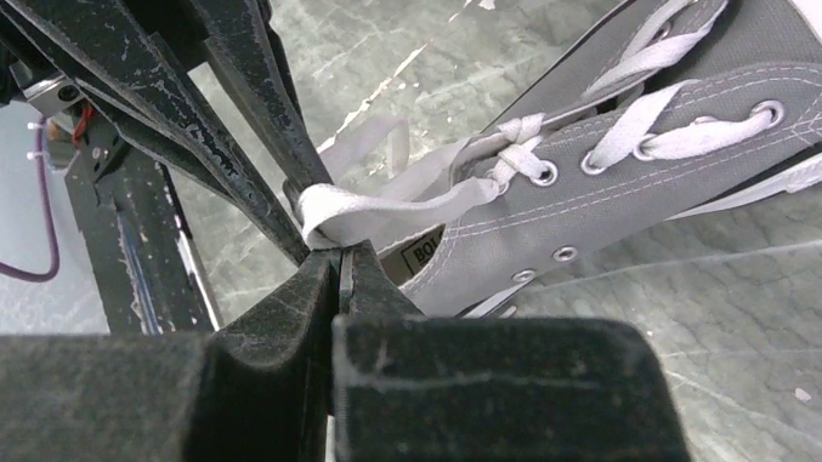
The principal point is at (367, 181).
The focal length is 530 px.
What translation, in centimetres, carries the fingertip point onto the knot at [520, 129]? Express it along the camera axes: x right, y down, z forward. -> (5.7, -3.6, 2.6)
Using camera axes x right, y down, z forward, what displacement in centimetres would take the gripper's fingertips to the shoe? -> (10.5, -4.0, 0.8)
